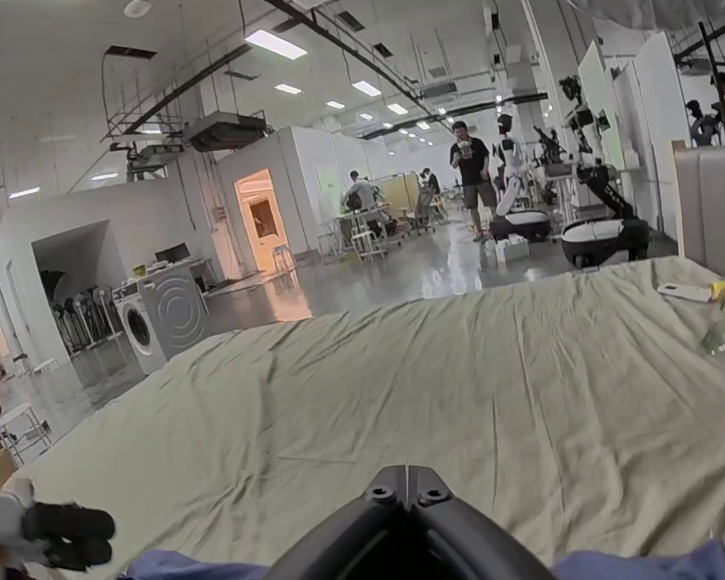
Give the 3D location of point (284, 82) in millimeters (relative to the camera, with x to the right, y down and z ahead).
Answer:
(-1862, -4662, 7176)

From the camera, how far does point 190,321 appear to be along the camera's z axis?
285.8 centimetres

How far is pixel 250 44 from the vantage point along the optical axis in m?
4.231

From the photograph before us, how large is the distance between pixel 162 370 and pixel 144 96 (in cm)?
799.8

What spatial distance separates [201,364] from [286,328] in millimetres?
339

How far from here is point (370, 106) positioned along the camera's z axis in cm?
729.7

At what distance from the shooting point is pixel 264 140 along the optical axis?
720.1 centimetres

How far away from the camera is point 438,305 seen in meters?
1.076

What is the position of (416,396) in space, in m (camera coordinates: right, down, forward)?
(0.095, 0.192, 0.619)

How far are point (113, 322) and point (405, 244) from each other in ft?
18.909

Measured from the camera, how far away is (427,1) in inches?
218.08

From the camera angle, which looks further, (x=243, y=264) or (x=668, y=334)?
(x=243, y=264)

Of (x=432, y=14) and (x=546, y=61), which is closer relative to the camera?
(x=546, y=61)

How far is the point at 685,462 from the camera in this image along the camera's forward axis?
10.34 inches

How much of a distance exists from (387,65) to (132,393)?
26.627 feet

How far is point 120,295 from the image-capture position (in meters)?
2.639

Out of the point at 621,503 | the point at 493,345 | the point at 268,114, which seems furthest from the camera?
the point at 268,114
